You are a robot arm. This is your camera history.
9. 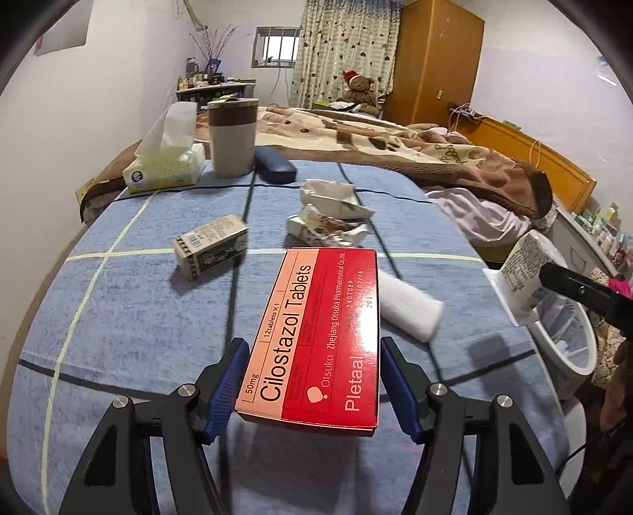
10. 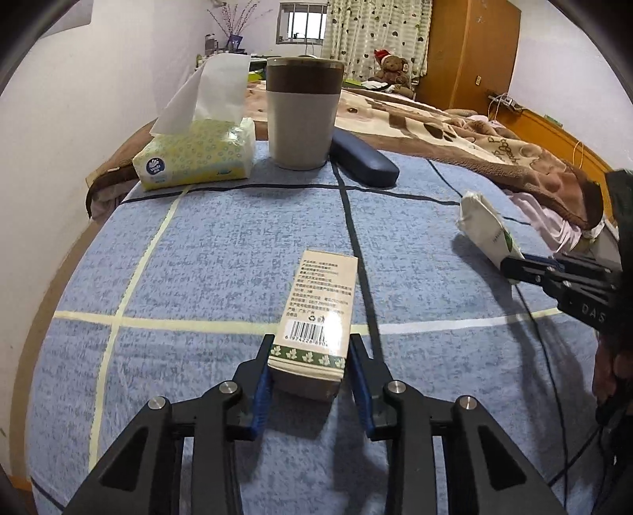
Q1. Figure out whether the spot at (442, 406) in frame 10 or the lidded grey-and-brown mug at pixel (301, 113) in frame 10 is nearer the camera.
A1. The spot at (442, 406) in frame 10

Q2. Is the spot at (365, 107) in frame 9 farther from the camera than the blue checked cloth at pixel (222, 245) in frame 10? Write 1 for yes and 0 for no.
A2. 1

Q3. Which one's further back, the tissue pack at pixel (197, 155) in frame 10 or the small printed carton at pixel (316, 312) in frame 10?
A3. The tissue pack

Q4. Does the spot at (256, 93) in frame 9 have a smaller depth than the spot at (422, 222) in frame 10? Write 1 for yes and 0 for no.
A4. 0

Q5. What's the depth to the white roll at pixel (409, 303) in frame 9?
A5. Roughly 7.7 in

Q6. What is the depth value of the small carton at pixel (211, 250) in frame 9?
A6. Roughly 8.1 in

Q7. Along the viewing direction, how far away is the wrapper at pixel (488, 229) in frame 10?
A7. Roughly 6.3 in

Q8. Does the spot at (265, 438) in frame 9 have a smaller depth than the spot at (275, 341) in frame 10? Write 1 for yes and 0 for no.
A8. 0

